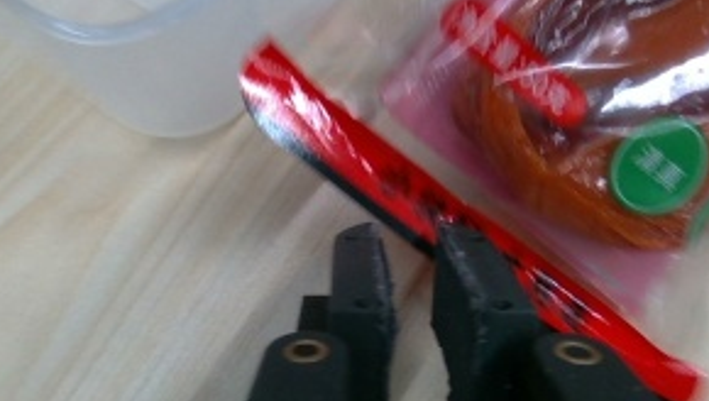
measured depth of the spot at (165, 13) (centimetres): 9.3
measured depth of the spot at (74, 392) (centimetres): 11.7
measured depth of the spot at (189, 397) (centimetres): 11.6
measured depth of the spot at (531, 143) (centimetres): 11.4
measured depth of the spot at (441, 160) (centimetres): 13.6
measured depth of the spot at (367, 30) (centimetres): 15.5
direct distance the spot at (531, 143)–the spot at (169, 267) (centimetres): 8.9
